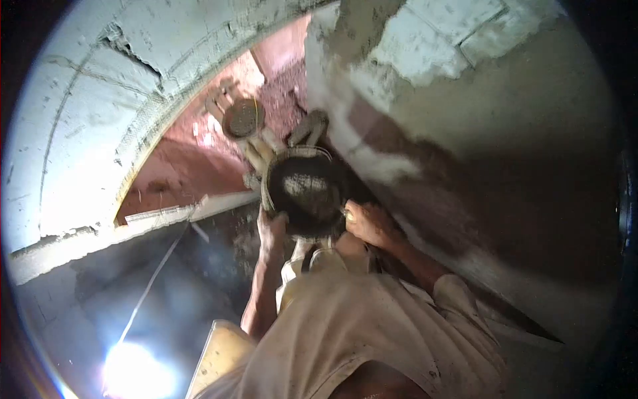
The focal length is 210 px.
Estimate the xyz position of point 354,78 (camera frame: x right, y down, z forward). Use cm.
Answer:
(14.7, -51.1, 71.6)

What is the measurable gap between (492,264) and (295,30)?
2.924 m

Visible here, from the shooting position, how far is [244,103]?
3.791 ft

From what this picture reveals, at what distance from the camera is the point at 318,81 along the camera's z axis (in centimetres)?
105.5

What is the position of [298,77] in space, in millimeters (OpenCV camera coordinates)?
(-301, -1884, 2632)

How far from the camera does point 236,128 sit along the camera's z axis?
116.9 centimetres

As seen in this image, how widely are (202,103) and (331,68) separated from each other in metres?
1.101

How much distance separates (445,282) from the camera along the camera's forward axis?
11.99 inches

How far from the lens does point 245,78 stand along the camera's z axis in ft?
8.240

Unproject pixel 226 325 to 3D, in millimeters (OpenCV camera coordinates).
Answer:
(-160, 212, 284)

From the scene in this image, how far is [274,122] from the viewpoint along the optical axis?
259.3 cm

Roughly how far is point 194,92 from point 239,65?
115.75 inches

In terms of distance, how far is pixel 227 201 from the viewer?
1167 mm

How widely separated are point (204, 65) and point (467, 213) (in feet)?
3.490

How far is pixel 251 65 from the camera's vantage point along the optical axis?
2.367 metres

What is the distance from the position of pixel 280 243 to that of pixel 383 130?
2.551 ft

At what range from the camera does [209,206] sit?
1015 mm
